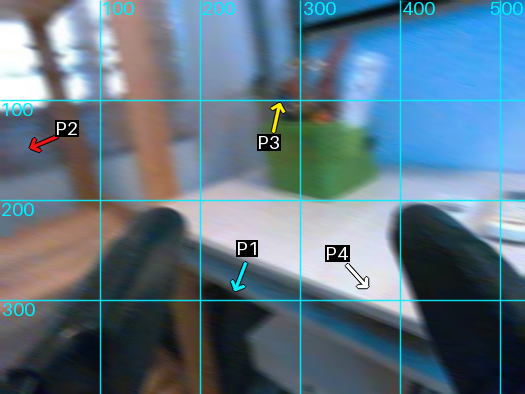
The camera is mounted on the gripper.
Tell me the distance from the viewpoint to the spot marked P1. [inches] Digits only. 16.3
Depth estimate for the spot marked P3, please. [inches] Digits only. 21.2
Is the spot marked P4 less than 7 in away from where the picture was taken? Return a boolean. False
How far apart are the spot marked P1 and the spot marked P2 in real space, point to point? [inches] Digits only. 28.9
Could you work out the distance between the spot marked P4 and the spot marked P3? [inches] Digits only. 13.2
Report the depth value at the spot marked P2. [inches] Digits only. 32.7
